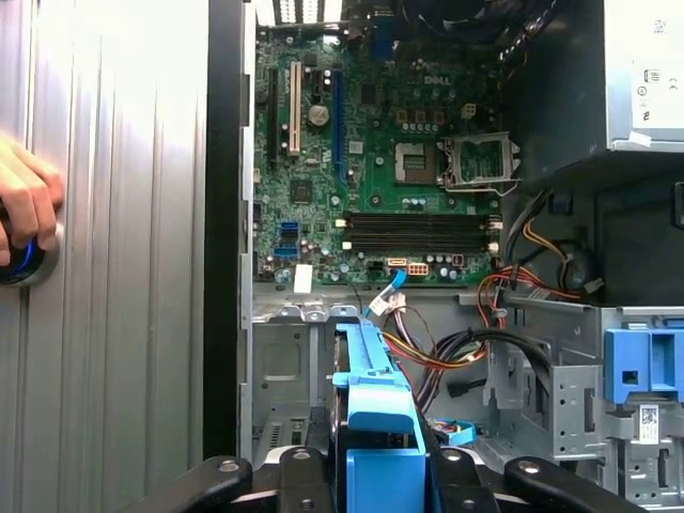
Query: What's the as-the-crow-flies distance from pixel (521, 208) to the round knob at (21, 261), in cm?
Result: approximately 47.0 cm
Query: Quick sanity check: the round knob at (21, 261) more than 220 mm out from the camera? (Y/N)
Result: Y
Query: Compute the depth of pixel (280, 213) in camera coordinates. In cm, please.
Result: approximately 39.9 cm
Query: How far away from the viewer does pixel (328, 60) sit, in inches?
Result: approximately 16.0 in
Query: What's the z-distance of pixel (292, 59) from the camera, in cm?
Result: approximately 40.4 cm
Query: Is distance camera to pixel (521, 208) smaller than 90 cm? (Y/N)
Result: Y
